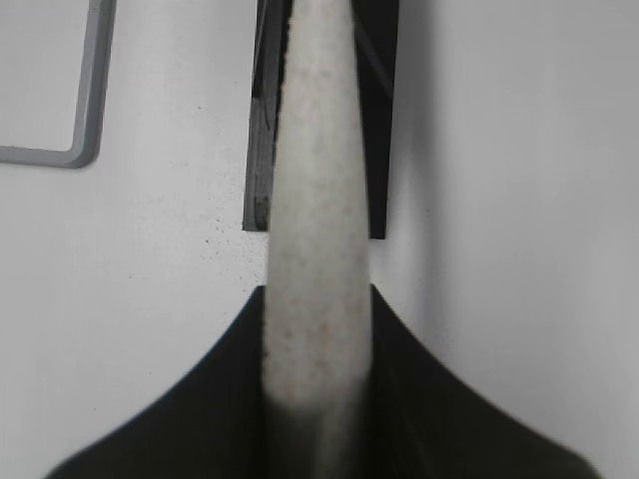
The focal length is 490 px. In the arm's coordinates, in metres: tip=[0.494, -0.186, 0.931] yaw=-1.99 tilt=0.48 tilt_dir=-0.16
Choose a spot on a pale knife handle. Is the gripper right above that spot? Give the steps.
Pale knife handle: pixel (314, 298)
Where the gripper would land: (316, 323)
Gap right in the picture ≈ 0.004 m
Gap up in the picture ≈ 0.011 m
Picture right, in the arm's axes = (cos(yaw), sin(yaw)) = (cos(-1.99), sin(-1.99)) = (-0.407, -0.913)
Picture up, in the arm's axes = (-sin(yaw), cos(yaw)) = (0.913, -0.407)
Move = gap right × picture right + gap up × picture up = 0.004 × (-0.407, -0.913) + 0.011 × (0.913, -0.407) = (0.008, -0.008) m
Target = tip + move = (0.494, -0.186) + (0.008, -0.008) = (0.502, -0.194) m
Length of the move = √(0.008² + (-0.008)²) = 0.011 m
Lined up (within 0.02 m)? 0.011 < 0.02, so yes
